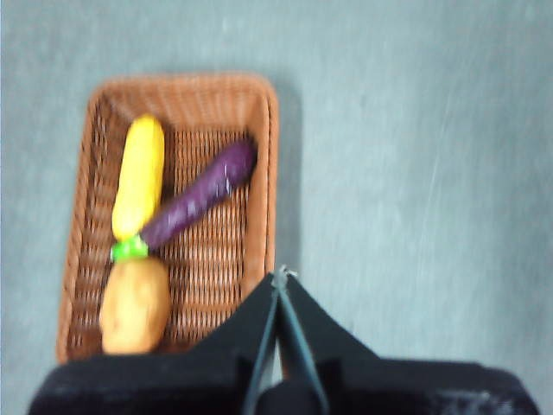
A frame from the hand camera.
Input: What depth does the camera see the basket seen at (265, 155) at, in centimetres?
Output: 37.1 centimetres
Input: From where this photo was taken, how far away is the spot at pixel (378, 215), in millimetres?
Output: 415 millimetres
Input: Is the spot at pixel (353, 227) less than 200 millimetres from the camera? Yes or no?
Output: no
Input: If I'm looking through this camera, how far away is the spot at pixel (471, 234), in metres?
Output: 0.404 metres
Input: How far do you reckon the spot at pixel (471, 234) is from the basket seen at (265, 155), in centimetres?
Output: 22.7 centimetres
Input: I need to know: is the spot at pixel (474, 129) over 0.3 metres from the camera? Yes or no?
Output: yes
